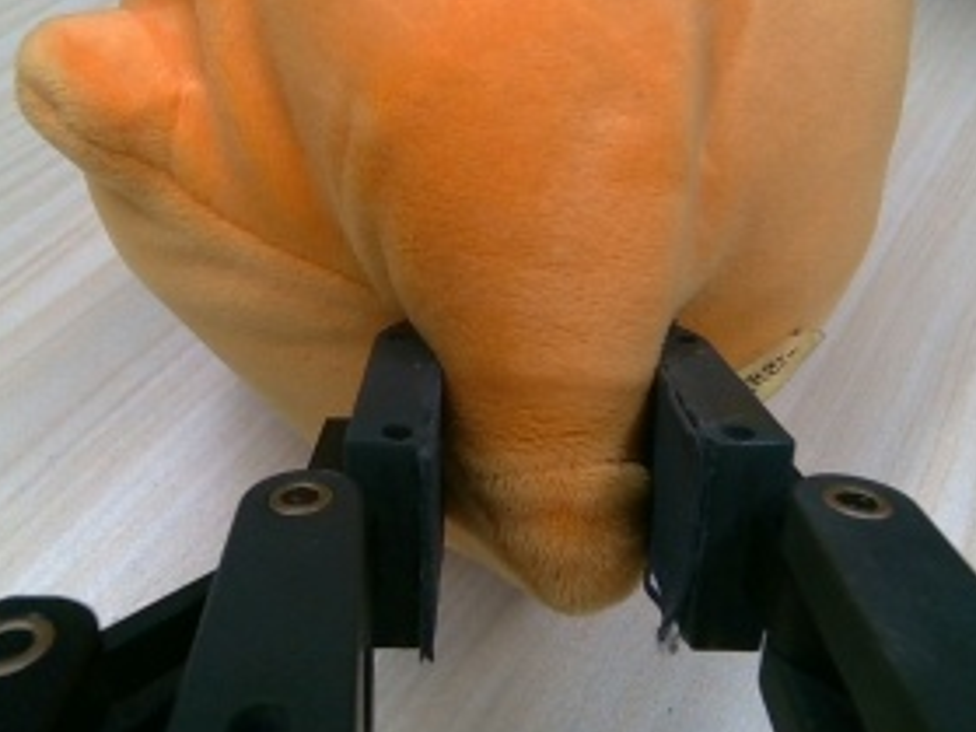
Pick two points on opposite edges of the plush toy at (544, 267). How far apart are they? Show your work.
True size ~ 10.4 cm
Opposite edges: (131, 267), (855, 267)
Size in the image = 855 - 131 = 724 px
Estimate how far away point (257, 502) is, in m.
0.07
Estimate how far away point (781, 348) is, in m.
0.12
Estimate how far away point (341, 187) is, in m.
0.09
